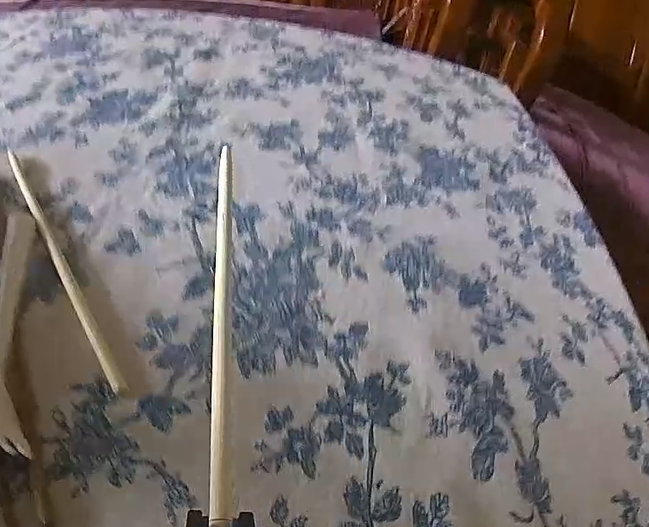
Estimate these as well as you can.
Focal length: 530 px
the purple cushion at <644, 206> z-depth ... 72.2 cm.
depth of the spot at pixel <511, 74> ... 71.3 cm.
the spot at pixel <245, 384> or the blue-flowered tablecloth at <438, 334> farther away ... The blue-flowered tablecloth at <438, 334>.
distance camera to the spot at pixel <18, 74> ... 38.7 cm.
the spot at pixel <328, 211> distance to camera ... 29.1 cm.
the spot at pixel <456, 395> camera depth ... 21.4 cm.
